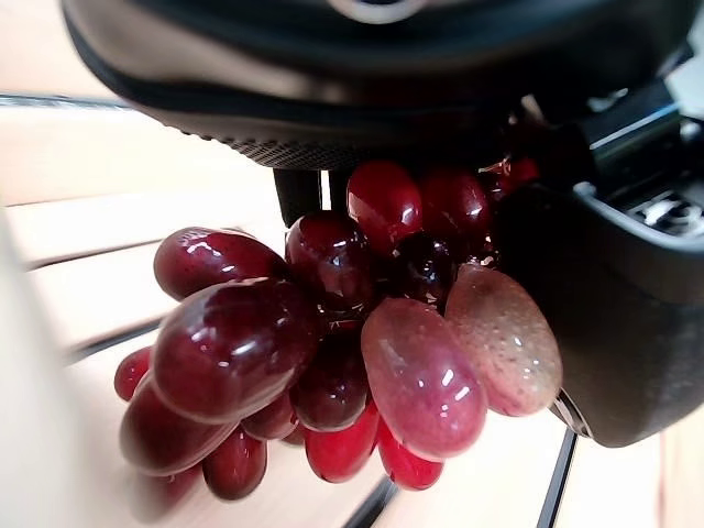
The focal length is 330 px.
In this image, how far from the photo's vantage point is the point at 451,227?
0.085 m

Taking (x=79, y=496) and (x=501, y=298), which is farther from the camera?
(x=79, y=496)

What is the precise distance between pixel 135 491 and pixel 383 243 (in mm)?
132

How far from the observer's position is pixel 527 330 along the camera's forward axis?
0.069m

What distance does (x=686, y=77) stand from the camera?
0.298 feet

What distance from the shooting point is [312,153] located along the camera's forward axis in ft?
0.232

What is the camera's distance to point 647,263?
54mm

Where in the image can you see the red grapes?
(318, 341)

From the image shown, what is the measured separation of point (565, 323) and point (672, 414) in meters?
0.027

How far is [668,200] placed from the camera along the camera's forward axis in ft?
0.189

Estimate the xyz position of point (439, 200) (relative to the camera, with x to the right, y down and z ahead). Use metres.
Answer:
(0.018, -0.019, 0.085)

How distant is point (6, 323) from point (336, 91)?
0.198 m

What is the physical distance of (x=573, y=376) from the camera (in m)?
0.070

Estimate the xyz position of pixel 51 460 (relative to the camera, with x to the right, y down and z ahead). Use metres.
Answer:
(-0.117, 0.068, 0.120)

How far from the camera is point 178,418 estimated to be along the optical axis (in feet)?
0.200

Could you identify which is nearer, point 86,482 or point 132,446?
point 132,446

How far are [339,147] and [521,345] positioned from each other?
5.5cm

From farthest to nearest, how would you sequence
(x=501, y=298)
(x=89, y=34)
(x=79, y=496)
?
(x=79, y=496), (x=501, y=298), (x=89, y=34)
